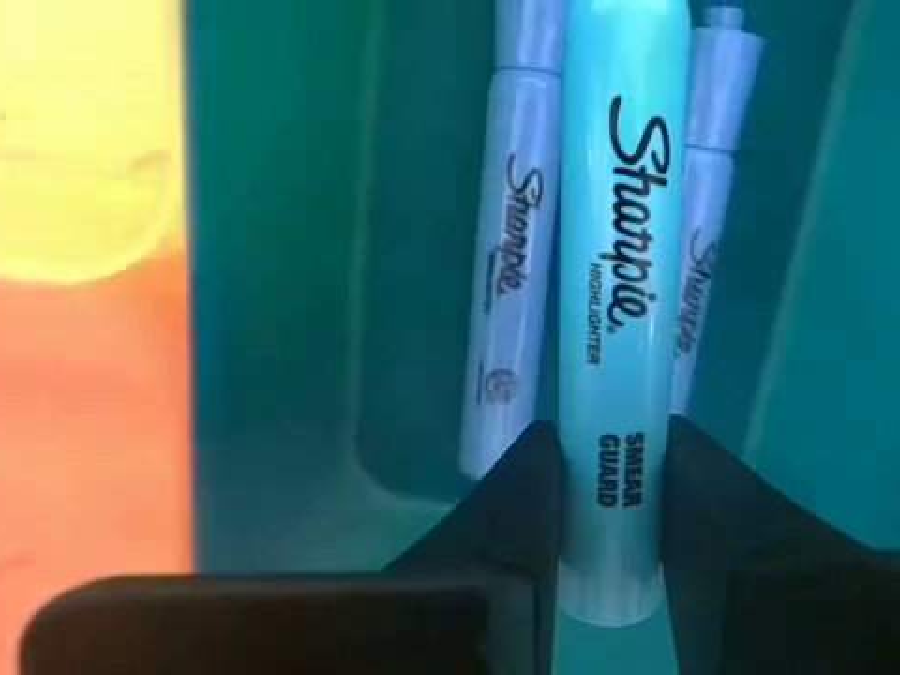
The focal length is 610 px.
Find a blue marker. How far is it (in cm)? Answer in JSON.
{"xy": [627, 34], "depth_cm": 7.7}
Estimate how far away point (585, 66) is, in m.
0.079
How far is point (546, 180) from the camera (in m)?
0.126
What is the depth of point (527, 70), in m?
0.120
